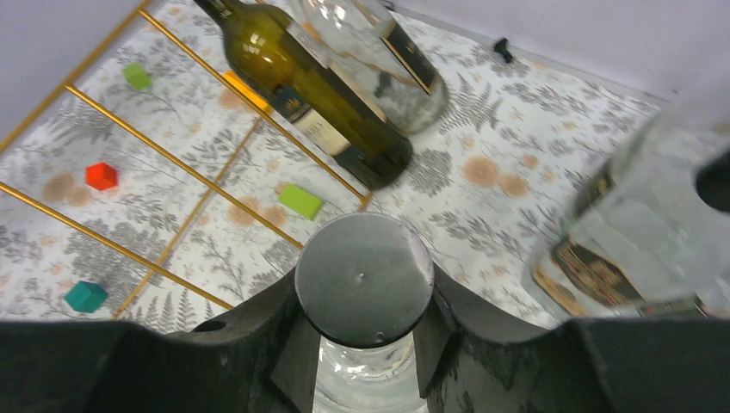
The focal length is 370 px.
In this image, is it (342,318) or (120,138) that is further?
(120,138)

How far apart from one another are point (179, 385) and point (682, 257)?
0.237 m

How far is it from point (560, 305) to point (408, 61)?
10.86 inches

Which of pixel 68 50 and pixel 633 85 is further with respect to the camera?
pixel 68 50

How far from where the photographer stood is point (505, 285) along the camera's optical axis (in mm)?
384

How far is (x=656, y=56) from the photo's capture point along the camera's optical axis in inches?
16.65

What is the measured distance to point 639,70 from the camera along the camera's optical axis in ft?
1.470

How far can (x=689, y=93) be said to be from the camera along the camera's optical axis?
0.437m

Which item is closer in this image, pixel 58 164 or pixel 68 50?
pixel 58 164

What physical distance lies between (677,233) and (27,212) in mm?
693

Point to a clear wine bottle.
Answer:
(361, 280)

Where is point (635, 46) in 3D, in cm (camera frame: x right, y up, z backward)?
(31.1, 19.1, -42.8)

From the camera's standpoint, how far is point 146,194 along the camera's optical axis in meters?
0.485

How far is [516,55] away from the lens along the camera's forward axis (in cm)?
49.6

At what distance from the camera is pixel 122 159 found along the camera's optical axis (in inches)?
20.16

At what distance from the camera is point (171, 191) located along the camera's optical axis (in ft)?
1.580

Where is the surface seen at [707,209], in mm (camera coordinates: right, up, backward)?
(155, 1, -169)

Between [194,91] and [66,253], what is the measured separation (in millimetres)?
274
